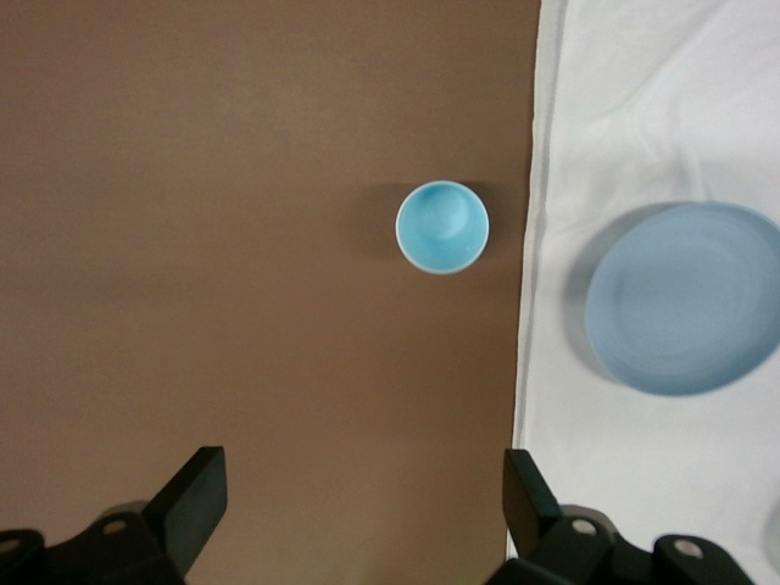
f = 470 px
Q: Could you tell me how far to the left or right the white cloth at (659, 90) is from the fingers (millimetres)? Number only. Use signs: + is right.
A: 244
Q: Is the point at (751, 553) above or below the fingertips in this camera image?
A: below
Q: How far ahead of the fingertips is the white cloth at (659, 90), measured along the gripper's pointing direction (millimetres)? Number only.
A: 269
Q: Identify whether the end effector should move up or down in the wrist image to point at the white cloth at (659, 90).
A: up
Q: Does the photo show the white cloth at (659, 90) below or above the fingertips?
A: above
